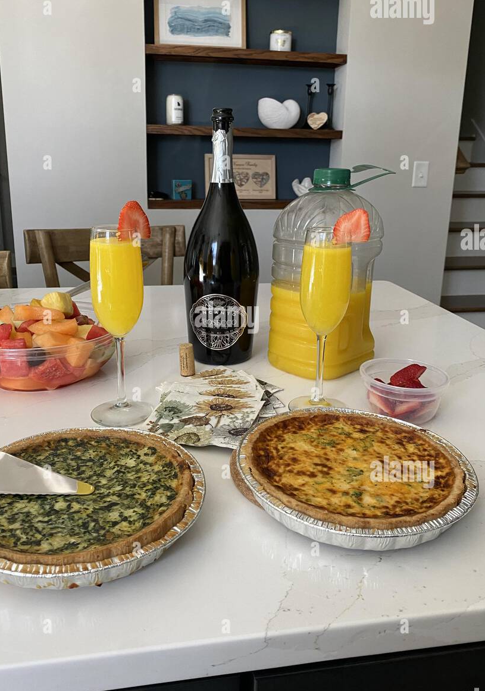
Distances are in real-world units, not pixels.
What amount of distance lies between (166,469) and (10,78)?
117 inches

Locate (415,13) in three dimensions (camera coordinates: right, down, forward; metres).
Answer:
(0.94, -1.81, 3.27)

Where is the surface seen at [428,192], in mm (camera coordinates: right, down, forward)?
(1089, -897, 3512)

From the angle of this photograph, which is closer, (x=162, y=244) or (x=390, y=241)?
(x=162, y=244)

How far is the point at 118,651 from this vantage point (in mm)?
501

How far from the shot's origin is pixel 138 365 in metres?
1.15

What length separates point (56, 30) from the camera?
117 inches

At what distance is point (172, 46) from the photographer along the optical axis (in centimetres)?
308

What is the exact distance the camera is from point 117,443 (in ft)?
2.45

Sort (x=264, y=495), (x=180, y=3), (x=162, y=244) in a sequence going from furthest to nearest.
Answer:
(x=180, y=3), (x=162, y=244), (x=264, y=495)

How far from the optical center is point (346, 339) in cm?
110

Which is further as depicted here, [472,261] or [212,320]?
[472,261]

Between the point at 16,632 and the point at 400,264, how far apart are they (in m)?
3.37

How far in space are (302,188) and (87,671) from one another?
126 inches

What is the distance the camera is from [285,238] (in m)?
1.22

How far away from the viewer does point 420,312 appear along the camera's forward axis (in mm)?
1561

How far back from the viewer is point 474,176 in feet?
15.0

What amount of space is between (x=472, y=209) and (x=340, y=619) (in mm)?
4286

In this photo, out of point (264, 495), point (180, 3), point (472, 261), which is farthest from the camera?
point (472, 261)

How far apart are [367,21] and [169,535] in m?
3.37

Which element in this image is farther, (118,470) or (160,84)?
(160,84)

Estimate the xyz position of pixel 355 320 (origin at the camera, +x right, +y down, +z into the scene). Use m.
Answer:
(0.21, -0.05, 1.10)

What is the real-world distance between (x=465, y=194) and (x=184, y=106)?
2.11 m
